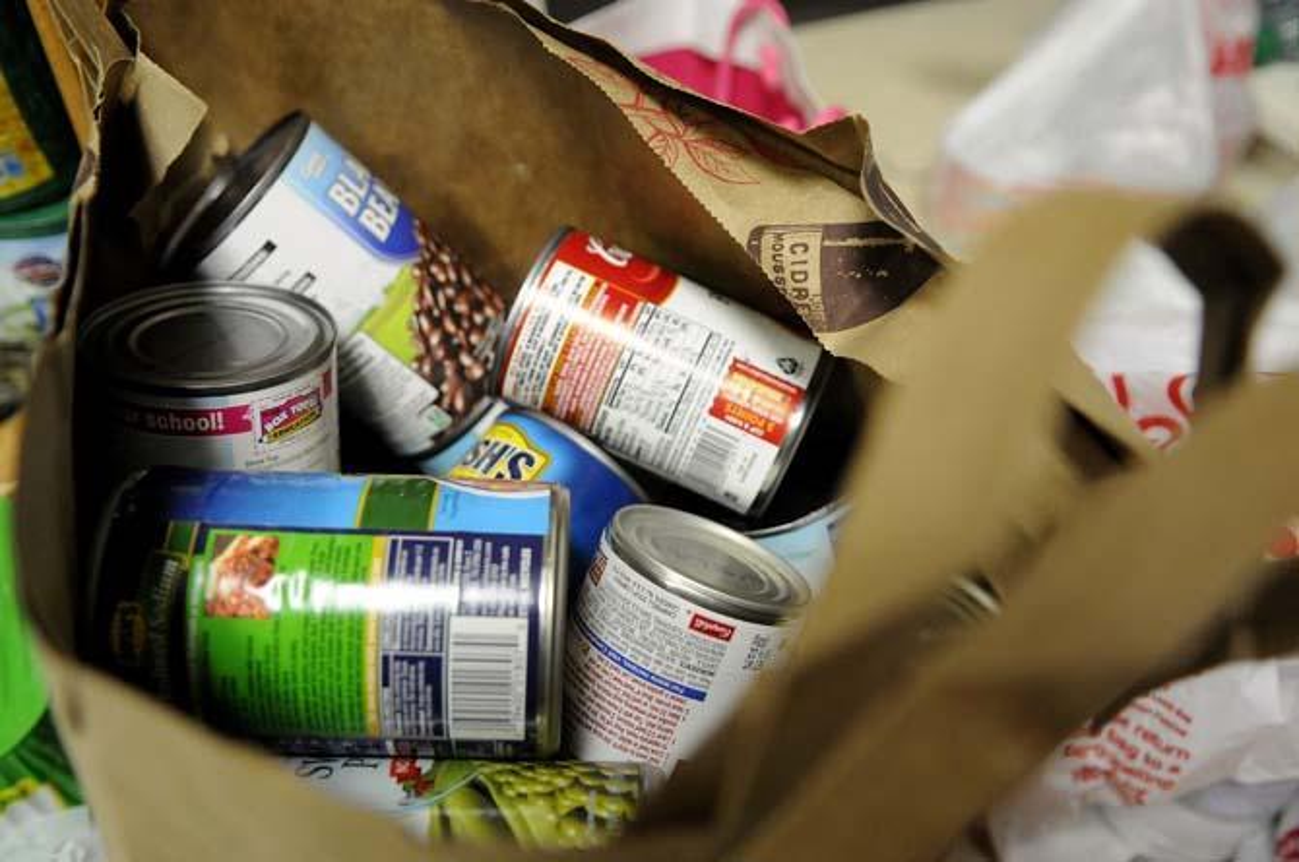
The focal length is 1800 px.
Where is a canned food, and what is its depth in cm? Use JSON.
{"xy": [340, 609], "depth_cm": 43.1}
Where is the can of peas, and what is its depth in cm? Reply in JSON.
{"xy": [485, 797], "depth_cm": 43.3}
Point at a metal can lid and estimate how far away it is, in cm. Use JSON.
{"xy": [206, 339], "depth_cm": 50.3}
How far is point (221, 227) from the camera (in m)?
0.513
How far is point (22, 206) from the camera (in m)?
0.519
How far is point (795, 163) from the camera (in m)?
0.479
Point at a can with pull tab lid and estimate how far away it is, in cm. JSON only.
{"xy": [671, 634], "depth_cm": 45.7}
